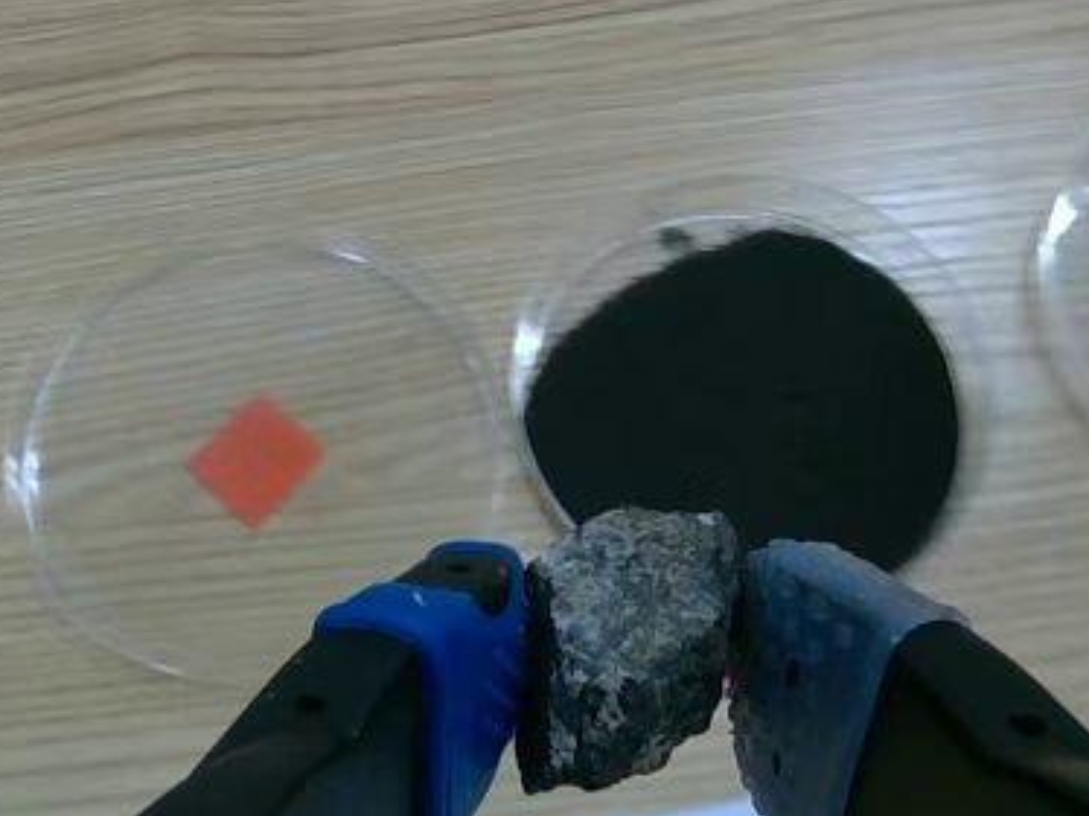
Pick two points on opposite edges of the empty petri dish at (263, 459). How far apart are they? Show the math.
Real size ≈ 9.2 cm
Edges: (45, 584), (451, 312)
Size in pixels = √((451 - 45)² + (584 - 312)²) = 489 px
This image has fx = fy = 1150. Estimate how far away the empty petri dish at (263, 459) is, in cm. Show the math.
Distance from the camera = focal length × real size / size in pixels = 1150 × 9.2 / 489 = 21.6 cm
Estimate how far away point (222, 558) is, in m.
0.210
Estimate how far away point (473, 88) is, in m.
0.240
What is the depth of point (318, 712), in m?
0.103
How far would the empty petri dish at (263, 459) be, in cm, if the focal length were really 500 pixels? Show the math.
Distance from the camera = focal length × real size / size in pixels = 500 × 9.2 / 489 = 9.4 cm
